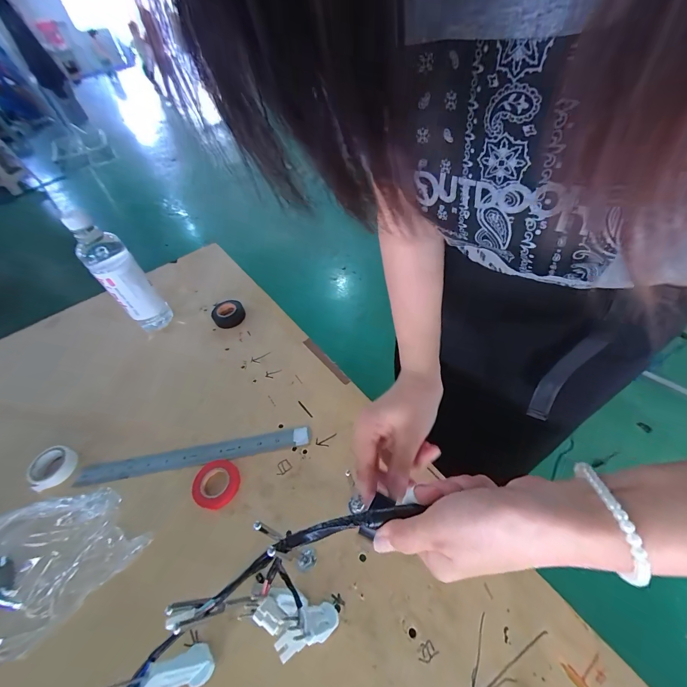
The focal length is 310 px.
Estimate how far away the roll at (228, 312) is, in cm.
60.3
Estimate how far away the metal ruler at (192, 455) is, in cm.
43.4
